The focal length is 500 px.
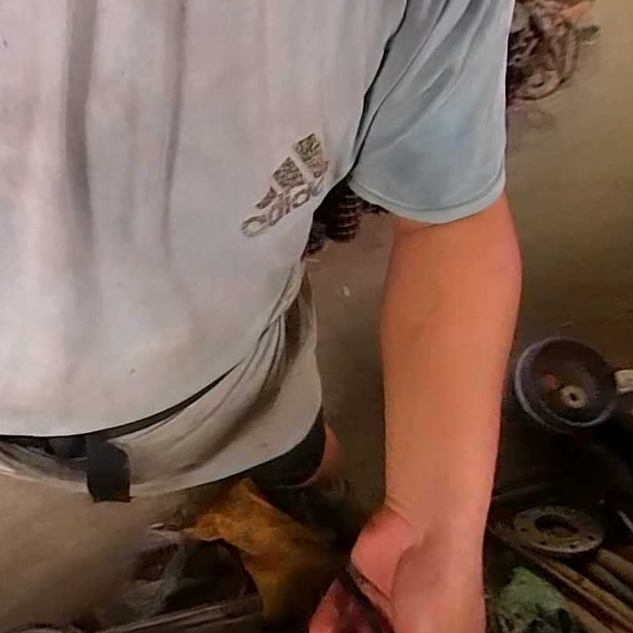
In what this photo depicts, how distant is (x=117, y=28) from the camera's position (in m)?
0.178

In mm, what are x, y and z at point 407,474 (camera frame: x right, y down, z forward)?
(63, 110, 349)

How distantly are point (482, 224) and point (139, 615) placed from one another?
4.204 feet

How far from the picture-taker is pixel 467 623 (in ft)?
1.004

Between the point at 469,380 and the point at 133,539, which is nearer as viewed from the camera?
the point at 469,380

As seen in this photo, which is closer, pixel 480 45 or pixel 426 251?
pixel 480 45

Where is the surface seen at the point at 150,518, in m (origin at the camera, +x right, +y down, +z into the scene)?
(-0.454, 0.552, 1.339)

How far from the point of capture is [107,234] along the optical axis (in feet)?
0.762

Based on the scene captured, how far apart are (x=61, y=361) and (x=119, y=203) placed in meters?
0.117

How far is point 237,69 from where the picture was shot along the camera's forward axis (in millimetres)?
209

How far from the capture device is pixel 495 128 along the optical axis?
0.353 metres

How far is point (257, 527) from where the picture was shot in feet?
4.107

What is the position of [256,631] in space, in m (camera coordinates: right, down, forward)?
(-0.146, 0.769, 1.197)

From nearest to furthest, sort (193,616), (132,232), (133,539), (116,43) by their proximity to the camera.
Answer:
(116,43) < (132,232) < (193,616) < (133,539)

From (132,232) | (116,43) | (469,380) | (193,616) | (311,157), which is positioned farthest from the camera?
(193,616)

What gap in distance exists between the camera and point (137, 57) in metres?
0.185

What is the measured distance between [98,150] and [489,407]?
29.2cm

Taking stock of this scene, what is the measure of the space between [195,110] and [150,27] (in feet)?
0.117

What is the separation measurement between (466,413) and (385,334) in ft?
0.286

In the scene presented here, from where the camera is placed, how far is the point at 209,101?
21.1 centimetres

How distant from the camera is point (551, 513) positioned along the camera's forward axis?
144.9 centimetres

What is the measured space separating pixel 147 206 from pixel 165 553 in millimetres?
1299

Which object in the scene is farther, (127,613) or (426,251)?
(127,613)
